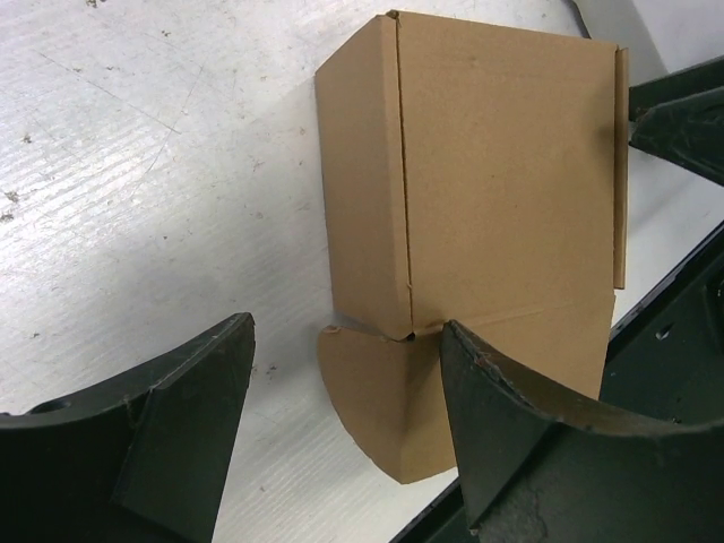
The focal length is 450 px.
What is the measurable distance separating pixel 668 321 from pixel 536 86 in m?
0.25

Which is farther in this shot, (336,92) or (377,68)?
(336,92)

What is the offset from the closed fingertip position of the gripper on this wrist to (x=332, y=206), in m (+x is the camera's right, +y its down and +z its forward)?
(-0.006, -0.046, 0.034)

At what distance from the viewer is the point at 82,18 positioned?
0.15 metres

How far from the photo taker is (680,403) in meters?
0.33

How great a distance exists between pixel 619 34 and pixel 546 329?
0.18 metres

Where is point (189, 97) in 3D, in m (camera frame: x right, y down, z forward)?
(-0.064, -0.067, 0.166)

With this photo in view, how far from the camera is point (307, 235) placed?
19.1 cm

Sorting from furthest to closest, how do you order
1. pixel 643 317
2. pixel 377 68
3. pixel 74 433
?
1. pixel 643 317
2. pixel 377 68
3. pixel 74 433

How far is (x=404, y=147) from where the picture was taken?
0.14 metres

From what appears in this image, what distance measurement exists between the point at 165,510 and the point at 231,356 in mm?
46

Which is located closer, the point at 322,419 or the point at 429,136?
the point at 429,136

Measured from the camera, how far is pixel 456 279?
0.15m

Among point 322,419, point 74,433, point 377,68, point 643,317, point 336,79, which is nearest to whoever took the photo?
point 74,433

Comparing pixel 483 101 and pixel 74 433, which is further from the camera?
pixel 483 101

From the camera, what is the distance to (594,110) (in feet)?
0.56

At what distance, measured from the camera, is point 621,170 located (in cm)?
18.0

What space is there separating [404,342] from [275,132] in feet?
0.33

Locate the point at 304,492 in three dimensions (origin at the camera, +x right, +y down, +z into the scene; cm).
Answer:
(-2.5, 9.8, 20.1)

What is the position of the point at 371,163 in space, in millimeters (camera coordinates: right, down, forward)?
(4, -38, 148)

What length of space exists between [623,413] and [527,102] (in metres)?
0.12

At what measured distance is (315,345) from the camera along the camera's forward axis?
7.75 inches

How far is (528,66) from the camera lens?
156 mm

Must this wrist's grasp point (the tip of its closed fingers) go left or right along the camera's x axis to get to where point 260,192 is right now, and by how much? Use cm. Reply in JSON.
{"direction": "left", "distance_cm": 3.5}

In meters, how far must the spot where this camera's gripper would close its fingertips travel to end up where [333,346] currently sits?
0.04

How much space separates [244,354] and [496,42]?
0.435ft

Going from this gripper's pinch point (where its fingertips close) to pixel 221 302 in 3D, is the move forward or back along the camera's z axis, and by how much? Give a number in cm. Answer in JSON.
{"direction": "forward", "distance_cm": 2.8}
